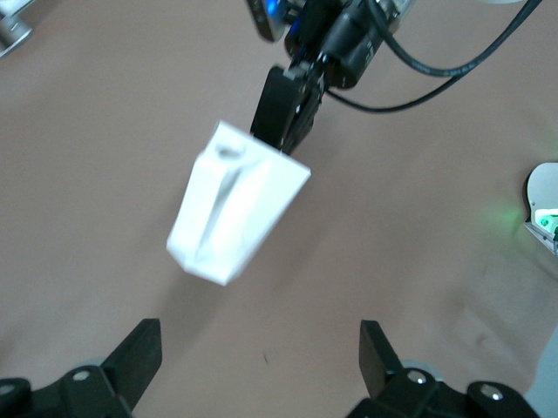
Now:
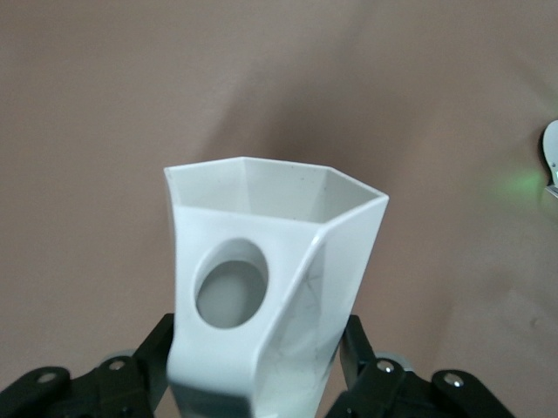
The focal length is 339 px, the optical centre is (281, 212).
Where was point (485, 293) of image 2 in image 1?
[439, 305]
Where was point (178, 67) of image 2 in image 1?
[204, 71]
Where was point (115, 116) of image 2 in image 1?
[148, 103]
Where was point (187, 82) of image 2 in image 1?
[210, 84]
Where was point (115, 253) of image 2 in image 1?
[130, 210]
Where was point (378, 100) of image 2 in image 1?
[373, 120]
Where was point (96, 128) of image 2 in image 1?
[132, 111]
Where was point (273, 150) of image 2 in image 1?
hidden
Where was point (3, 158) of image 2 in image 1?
[62, 125]
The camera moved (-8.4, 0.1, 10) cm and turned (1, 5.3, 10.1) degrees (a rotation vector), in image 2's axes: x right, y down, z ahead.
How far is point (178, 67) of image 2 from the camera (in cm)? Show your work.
In image 1: (204, 71)
Lens distortion: small
Corrected for the turn = (204, 71) rotated by (-1, -5.3, -10.1) degrees = (147, 93)
Parallax in x = 147 − 178 = -31 px
Pixels from centre = 147 − 281 = -134 px
Depth = (focal length × move right − pixels from centre × move ahead) ÷ parallax = (339 × (-8.4) − (-134) × 10) ÷ (-31) = (-2847.6 − (-1340)) ÷ (-31) = -1507.6 ÷ (-31) = 48.6 cm
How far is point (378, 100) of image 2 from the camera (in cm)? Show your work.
In image 1: (373, 120)
Lens distortion: small
Corrected for the turn = (373, 120) rotated by (-1, -5.3, -10.1) degrees = (323, 116)
Parallax in x = 323 − 378 = -55 px
Pixels from centre = 323 − 281 = 42 px
Depth = (focal length × move right − pixels from centre × move ahead) ÷ parallax = (339 × (-8.4) − 42 × 10) ÷ (-55) = (-2847.6 − 420) ÷ (-55) = -3267.6 ÷ (-55) = 59.4 cm
